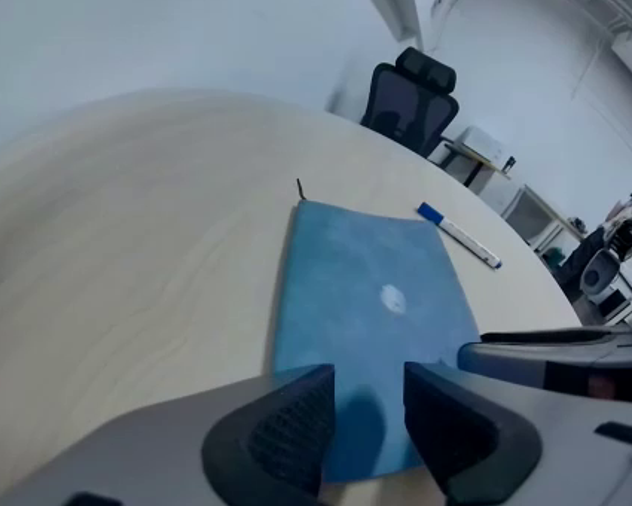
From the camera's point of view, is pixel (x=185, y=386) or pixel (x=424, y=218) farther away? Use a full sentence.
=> Looking at pixel (x=424, y=218) and pixel (x=185, y=386), the one further back is pixel (x=424, y=218).
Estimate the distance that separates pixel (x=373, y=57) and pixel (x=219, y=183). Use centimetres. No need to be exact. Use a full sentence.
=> The distance of pixel (x=373, y=57) from pixel (x=219, y=183) is about 178 cm.
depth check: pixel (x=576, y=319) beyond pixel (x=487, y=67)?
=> No
